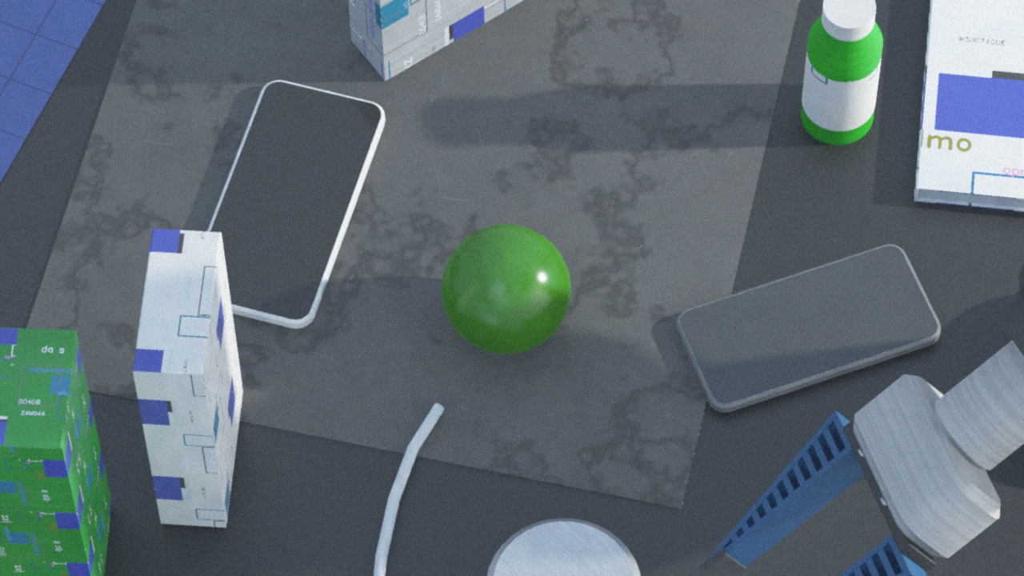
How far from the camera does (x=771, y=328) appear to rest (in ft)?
7.352

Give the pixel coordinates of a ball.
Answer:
(506, 289)

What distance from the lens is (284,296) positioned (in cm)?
225.4

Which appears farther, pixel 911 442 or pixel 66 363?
pixel 66 363

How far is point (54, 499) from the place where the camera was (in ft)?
6.705

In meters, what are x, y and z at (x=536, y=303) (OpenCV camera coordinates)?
(0.014, 0.009, 2.191)

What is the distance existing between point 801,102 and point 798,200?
0.068 metres

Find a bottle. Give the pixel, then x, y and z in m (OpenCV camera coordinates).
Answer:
(842, 72), at (0.189, -0.123, 2.249)

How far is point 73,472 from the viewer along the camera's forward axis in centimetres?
203.8

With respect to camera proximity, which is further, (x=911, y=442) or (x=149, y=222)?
(x=149, y=222)

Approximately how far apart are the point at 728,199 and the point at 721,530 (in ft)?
0.709

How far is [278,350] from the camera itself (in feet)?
7.368

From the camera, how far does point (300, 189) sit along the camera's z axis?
2.291 m

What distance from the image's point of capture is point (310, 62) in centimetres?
234.6

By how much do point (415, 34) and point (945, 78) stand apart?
1.029ft

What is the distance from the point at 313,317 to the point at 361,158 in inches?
4.23

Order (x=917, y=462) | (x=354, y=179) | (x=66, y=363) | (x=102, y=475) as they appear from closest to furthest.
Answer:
(x=917, y=462), (x=66, y=363), (x=102, y=475), (x=354, y=179)

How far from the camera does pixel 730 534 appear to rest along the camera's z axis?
1869mm

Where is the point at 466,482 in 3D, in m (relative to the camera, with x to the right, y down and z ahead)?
(-0.026, 0.109, 2.203)
